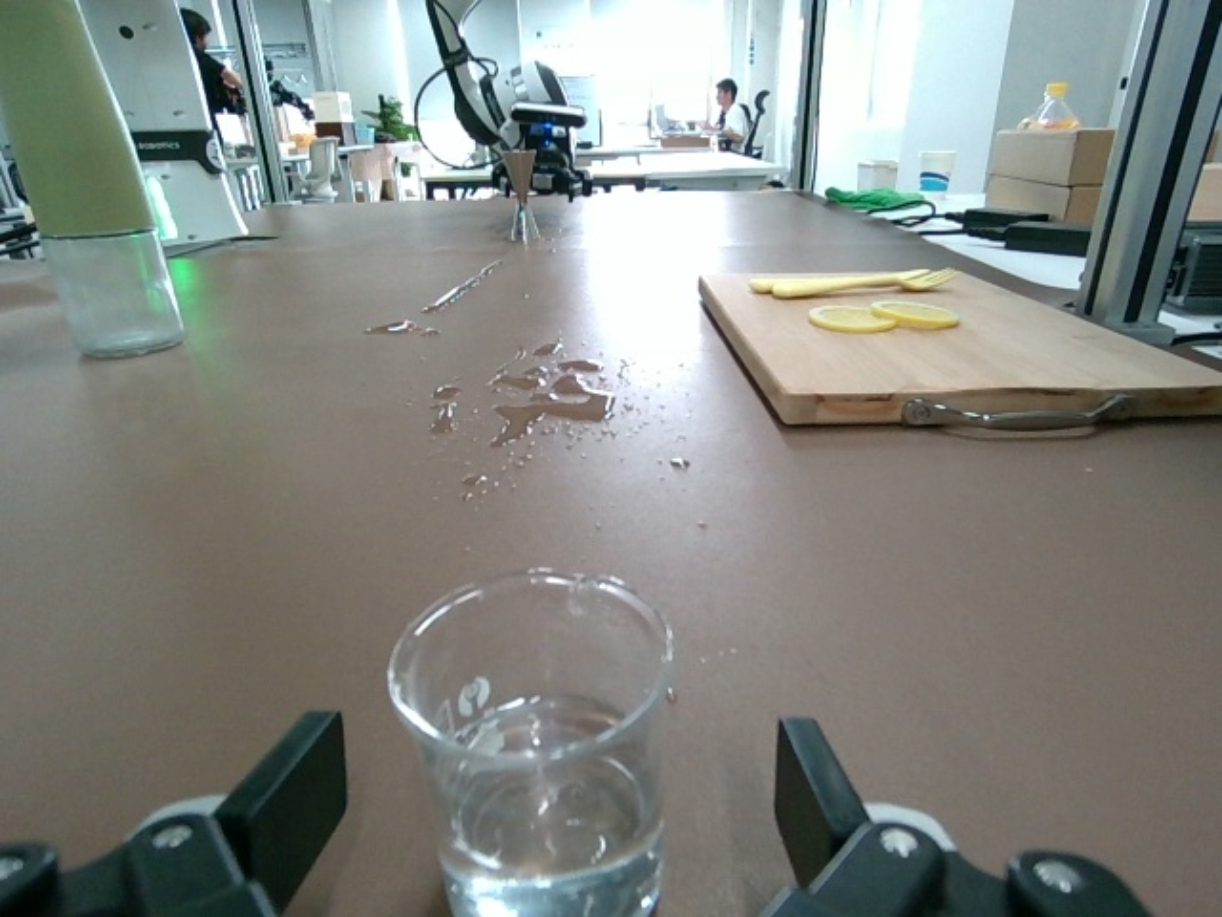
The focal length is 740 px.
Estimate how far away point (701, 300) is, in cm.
65.0
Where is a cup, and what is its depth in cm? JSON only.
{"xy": [531, 677], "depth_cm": 20.9}
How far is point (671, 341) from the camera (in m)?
0.53
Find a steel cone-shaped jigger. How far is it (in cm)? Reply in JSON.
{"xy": [520, 163], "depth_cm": 97.6}
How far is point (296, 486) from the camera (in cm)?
32.7
